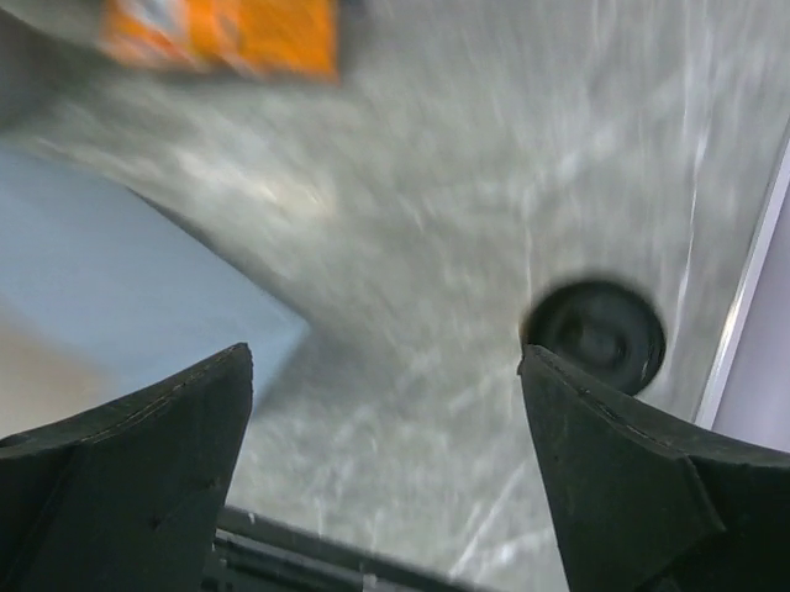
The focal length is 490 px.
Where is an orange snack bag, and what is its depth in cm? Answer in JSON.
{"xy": [259, 37], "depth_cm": 35.6}
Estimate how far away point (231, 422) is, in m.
0.128
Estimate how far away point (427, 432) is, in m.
0.409
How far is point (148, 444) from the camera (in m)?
0.087
